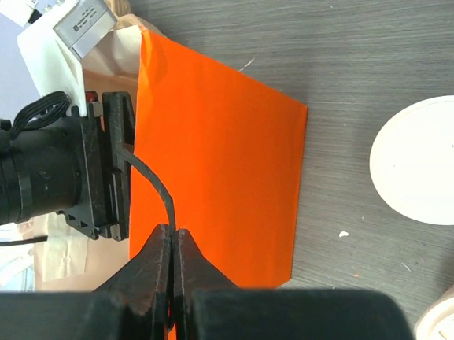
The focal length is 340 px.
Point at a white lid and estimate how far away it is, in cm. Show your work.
Position in the image: (444, 149)
Edges: (443, 97), (443, 223)
Size in the image = 223 − 97 = 126 px
True size ≈ 8.6 cm
Distance = focal length × true size ÷ size in the image = 340 × 8.6 ÷ 126 = 23.2 cm
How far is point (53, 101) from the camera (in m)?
0.19
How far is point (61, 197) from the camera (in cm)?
21.2
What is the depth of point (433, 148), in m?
0.23
